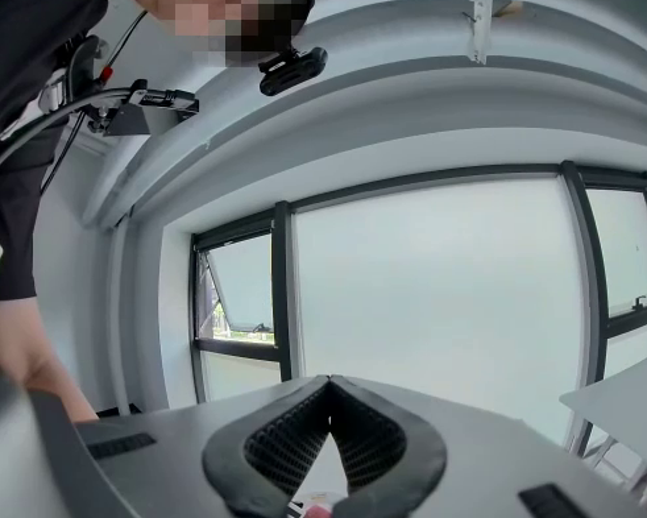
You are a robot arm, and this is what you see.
> Point [406, 157] is how far from point [314, 175] (centimetres)? Tell me briefly.
Around 42.2 centimeters, point to point.
> Let me know the depth of point [150, 351]. (in centimetres) Answer in a sentence.
Its depth is about 115.3 centimeters.
> I need the depth offset of point [314, 175] relative to point [406, 157], please. (in centimetres) Answer in a sentence.
Point [314, 175] is 13.2 centimeters farther back.
> Farther one, point [297, 349] or point [225, 111]? Answer in a sentence.
It's point [297, 349].
> Find out if point [252, 187] is farther than 200 centimeters from the camera
nope
> Estimate the real-world distance between point [297, 349] and point [225, 111]. (in centimetres) Tell me briefly.
About 119.5 centimeters apart.
> Straight-line distance, point [150, 351] to point [295, 268] (centimetres)? Tell me briefly.
Just about 131.4 centimeters.
